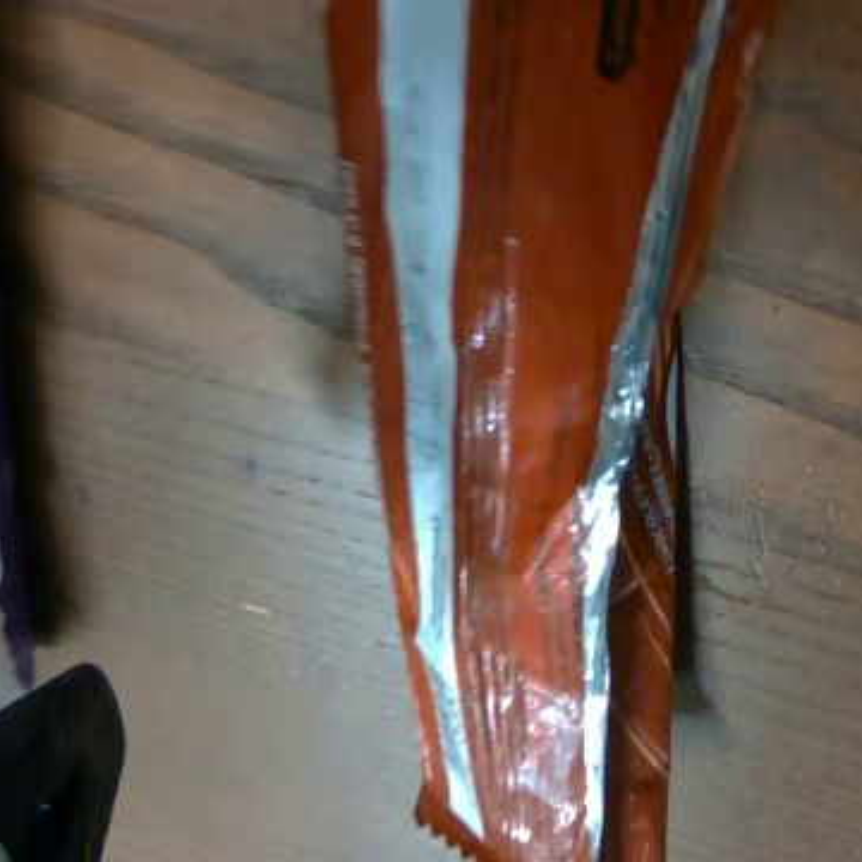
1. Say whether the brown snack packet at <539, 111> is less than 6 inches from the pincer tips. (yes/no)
Yes
